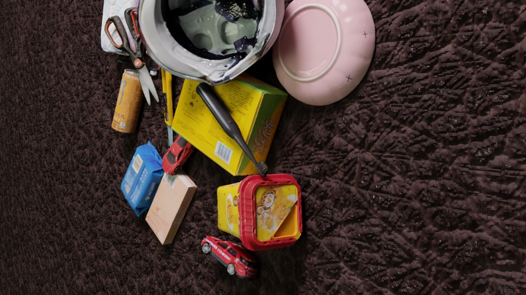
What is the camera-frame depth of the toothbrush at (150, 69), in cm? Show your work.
Edge pixels: (117, 62), (158, 72)
Actual size parallel to the image plane ≈ 10.2 cm
Size in the image = √((158 - 117)² + (72 - 62)²) = 42 px
Focal length ≈ 470 px
Distance = focal length · actual size / size in the image = 470 · 10.2 / 42 = 114.1 cm
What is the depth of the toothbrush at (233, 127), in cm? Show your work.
Edge pixels: (200, 83), (265, 176)
Actual size parallel to the image plane ≈ 18.8 cm
Size in the image = √((265 - 200)² + (176 - 83)²) = 113 px
Distance = focal length · actual size / size in the image = 470 · 18.8 / 113 = 78.2 cm
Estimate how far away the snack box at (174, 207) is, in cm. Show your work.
Edge pixels: (185, 174), (156, 237)
Actual size parallel to the image plane ≈ 14.9 cm
Size in the image = √((185 - 156)² + (237 - 174)²) = 69 px
Distance = focal length · actual size / size in the image = 470 · 14.9 / 69 = 101.5 cm
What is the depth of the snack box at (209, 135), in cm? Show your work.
Edge pixels: (176, 104), (273, 137)
Actual size parallel to the image plane ≈ 18.8 cm
Size in the image = √((273 - 176)² + (137 - 104)²) = 102 px
Distance = focal length · actual size / size in the image = 470 · 18.8 / 102 = 86.6 cm
